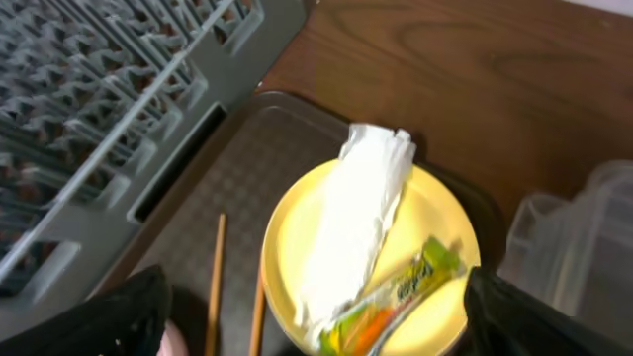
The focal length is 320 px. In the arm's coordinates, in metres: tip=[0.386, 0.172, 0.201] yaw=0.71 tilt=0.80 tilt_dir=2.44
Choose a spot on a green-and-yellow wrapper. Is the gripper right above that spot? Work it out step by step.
Green-and-yellow wrapper: at (357, 332)
Where the gripper would land: (349, 295)
Offset right in the image: about 0.006 m
Offset up in the image: about -0.027 m
Image right, in the arm's axes = (cos(yaw), sin(yaw)) = (cos(0.71), sin(0.71)) = (0.758, 0.652)
Image up, in the arm's axes = (-sin(yaw), cos(yaw)) = (-0.652, 0.758)
Move = offset right * image right + offset up * image up = 0.006 * (0.758, 0.652) + (-0.027) * (-0.652, 0.758) = (0.022, -0.017) m
Goal = tip + move = (0.386, 0.172) + (0.022, -0.017) = (0.408, 0.155) m
Length of the move = sqrt(0.022^2 + (-0.017)^2) = 0.028 m
Lined up (within 0.02 m)? 0.028 >= 0.02, so no
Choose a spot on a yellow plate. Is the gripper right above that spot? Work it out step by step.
Yellow plate: at (429, 214)
Where the gripper would land: (349, 295)
Offset right in the image: about 0.074 m
Offset up in the image: about 0.071 m
Image right, in the arm's axes = (cos(yaw), sin(yaw)) = (cos(0.71), sin(0.71)) = (0.758, 0.652)
Image up, in the arm's axes = (-sin(yaw), cos(yaw)) = (-0.652, 0.758)
Move = offset right * image right + offset up * image up = 0.074 * (0.758, 0.652) + 0.071 * (-0.652, 0.758) = (0.010, 0.102) m
Goal = tip + move = (0.386, 0.172) + (0.010, 0.102) = (0.396, 0.274) m
Length of the move = sqrt(0.010^2 + 0.102^2) = 0.102 m
Lined up (within 0.02 m)? 0.102 >= 0.02, so no
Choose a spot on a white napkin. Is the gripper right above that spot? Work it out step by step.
White napkin: at (366, 179)
Where the gripper would land: (349, 295)
Offset right in the image: about 0.018 m
Offset up in the image: about 0.098 m
Image right, in the arm's axes = (cos(yaw), sin(yaw)) = (cos(0.71), sin(0.71)) = (0.758, 0.652)
Image up, in the arm's axes = (-sin(yaw), cos(yaw)) = (-0.652, 0.758)
Move = offset right * image right + offset up * image up = 0.018 * (0.758, 0.652) + 0.098 * (-0.652, 0.758) = (-0.050, 0.086) m
Goal = tip + move = (0.386, 0.172) + (-0.050, 0.086) = (0.336, 0.258) m
Length of the move = sqrt((-0.050)^2 + 0.086^2) = 0.099 m
Lined up (within 0.02 m)? 0.099 >= 0.02, so no
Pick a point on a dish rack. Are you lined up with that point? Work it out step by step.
Dish rack: at (126, 69)
Where the gripper would land: (349, 295)
Offset right in the image: about -0.265 m
Offset up in the image: about 0.256 m
Image right, in the arm's axes = (cos(yaw), sin(yaw)) = (cos(0.71), sin(0.71)) = (0.758, 0.652)
Image up, in the arm's axes = (-sin(yaw), cos(yaw)) = (-0.652, 0.758)
Move = offset right * image right + offset up * image up = -0.265 * (0.758, 0.652) + 0.256 * (-0.652, 0.758) = (-0.368, 0.021) m
Goal = tip + move = (0.386, 0.172) + (-0.368, 0.021) = (0.018, 0.193) m
Length of the move = sqrt((-0.368)^2 + 0.021^2) = 0.369 m
Lined up (within 0.02 m)? 0.369 >= 0.02, so no
